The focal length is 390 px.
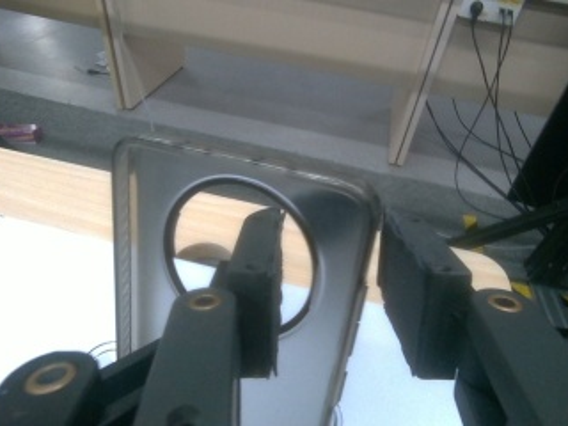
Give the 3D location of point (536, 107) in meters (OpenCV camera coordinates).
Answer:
(0.857, -0.358, 1.272)

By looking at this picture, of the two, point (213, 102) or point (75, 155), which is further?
point (213, 102)

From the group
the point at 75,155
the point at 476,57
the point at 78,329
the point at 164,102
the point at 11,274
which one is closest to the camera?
the point at 78,329

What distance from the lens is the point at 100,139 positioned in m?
1.523

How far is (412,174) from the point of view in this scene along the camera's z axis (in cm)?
155.1

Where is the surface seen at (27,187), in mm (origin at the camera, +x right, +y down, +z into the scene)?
(-231, -23, 354)

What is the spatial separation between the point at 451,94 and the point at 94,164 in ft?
4.265

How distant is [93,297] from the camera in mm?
250

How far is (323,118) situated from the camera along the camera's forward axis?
183.0 centimetres

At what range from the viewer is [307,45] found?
139.7 cm

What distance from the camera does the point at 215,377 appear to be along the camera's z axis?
0.053m

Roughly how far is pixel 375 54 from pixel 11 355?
1.396 m

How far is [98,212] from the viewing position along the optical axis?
33.7 centimetres

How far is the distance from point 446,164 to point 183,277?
1588 mm

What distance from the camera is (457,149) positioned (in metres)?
1.699

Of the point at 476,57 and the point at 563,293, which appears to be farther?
the point at 476,57

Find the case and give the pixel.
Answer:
(141, 267)

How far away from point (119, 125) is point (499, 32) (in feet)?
4.682
